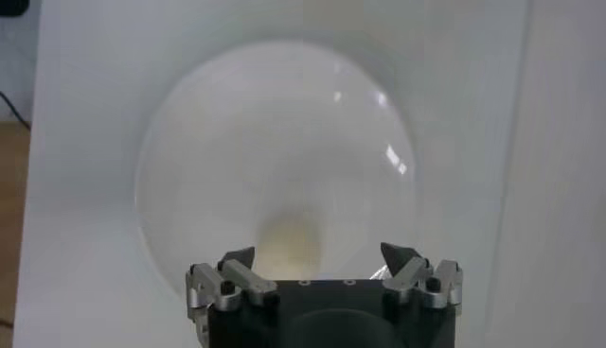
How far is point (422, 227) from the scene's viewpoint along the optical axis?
429 mm

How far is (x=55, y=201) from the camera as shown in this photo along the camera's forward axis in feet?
0.953

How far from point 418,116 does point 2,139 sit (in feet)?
3.642

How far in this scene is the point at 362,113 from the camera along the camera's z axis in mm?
375

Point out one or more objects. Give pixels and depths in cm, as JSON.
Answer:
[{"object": "bun", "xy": [289, 241], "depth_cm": 36.4}, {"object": "plate", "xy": [218, 170], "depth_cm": 33.0}]

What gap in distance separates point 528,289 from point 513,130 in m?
0.261

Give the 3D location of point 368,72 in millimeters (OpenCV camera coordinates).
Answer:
(79, -134, 387)

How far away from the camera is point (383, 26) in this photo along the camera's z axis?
390 mm

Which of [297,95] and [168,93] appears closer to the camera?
[168,93]

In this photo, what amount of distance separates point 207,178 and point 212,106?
74 mm

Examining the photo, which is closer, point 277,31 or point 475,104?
point 277,31

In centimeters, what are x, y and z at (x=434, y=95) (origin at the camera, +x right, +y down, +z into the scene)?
(17.4, -11.5, 42.0)

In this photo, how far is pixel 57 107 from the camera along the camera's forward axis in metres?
0.287

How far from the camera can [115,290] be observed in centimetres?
31.1

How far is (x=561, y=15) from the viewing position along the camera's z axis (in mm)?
486

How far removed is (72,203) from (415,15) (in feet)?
1.474

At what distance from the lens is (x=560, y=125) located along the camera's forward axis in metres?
0.499

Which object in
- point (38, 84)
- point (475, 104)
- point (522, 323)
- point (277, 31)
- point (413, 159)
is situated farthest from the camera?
point (522, 323)
